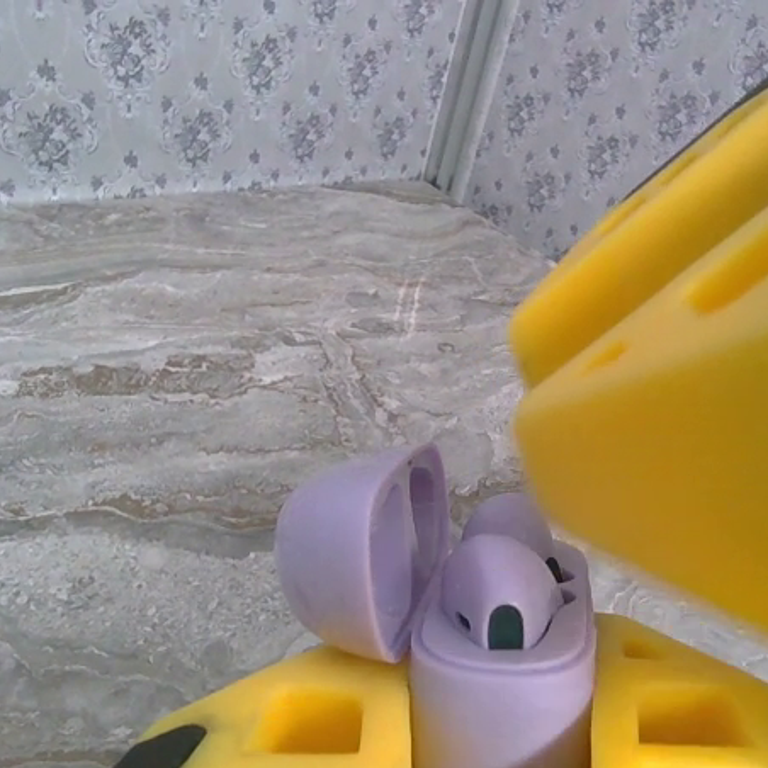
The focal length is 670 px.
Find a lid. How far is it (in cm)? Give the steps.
Location: (364, 530)
Edge pixels: (361, 459), (361, 655)
Size in the image = 655 − 459 = 196 px
True size ≈ 2.0 cm
Distance = focal length × true size / size in the image = 670 × 2.0 / 196 = 6.8 cm
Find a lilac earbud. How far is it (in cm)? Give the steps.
Location: (500, 590)
Edge pixels: (451, 556), (546, 627)
Size in the image = √((546 − 451)² + (627 − 556)²) = 119 px
True size ≈ 1.3 cm
Distance = focal length × true size / size in the image = 670 × 1.3 / 119 = 7.3 cm
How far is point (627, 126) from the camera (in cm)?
67.2
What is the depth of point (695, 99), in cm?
62.2
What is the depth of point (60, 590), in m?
0.258
